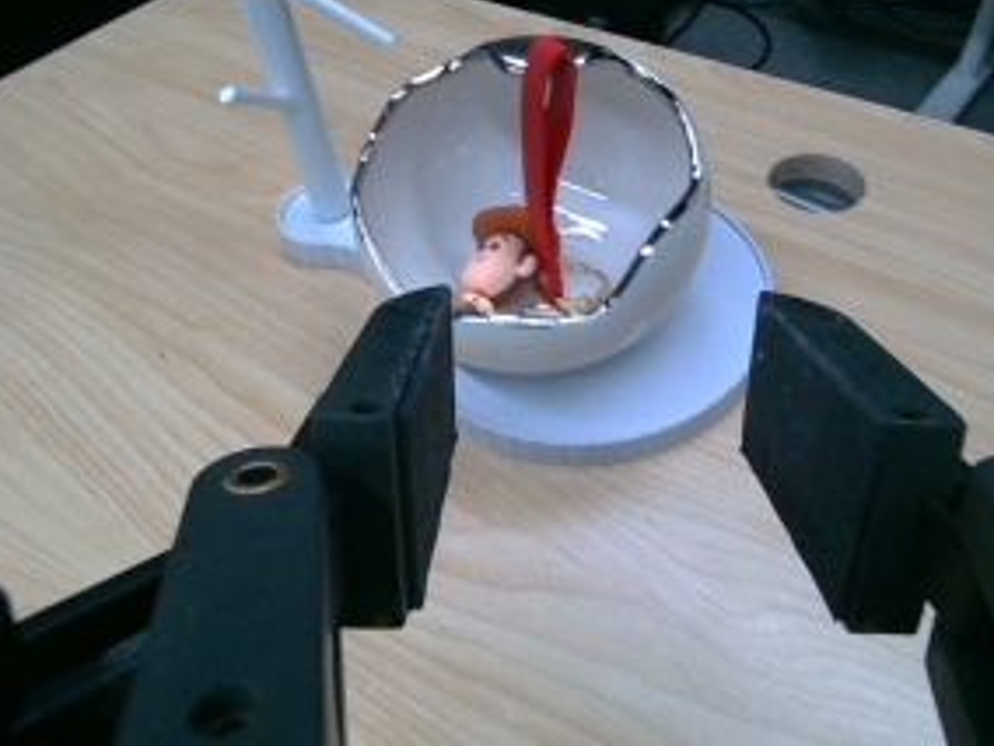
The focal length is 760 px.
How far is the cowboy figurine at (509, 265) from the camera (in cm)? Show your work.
True span ≈ 2.6 cm
Endpoints: (472, 256), (533, 271)
Span in the image = √((533 − 472)² + (271 − 256)²) = 63 px
Depth = focal length × true span / span in the image = 760 × 2.6 / 63 = 31.4 cm
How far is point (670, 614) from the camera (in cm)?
26.1
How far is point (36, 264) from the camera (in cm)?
41.0
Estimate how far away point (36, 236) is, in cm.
42.7
